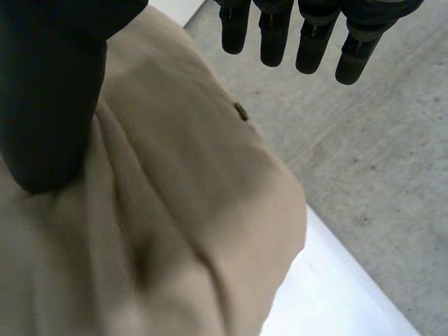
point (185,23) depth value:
88 cm
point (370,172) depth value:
62 cm
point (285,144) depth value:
72 cm
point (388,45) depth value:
63 cm
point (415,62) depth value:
60 cm
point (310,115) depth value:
70 cm
